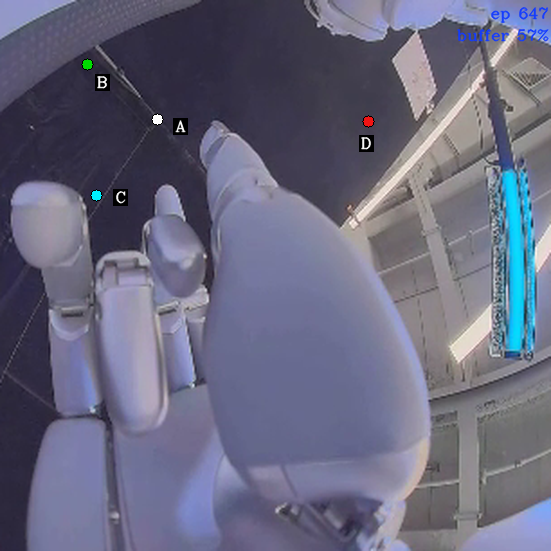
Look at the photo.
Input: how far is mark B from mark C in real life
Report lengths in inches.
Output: 14.8 in
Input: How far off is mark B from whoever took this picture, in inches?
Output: 19.8 in
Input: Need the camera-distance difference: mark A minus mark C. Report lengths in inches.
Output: 6.9 in
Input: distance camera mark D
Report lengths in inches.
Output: 40.7 in
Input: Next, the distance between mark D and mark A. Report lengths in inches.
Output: 37.4 in
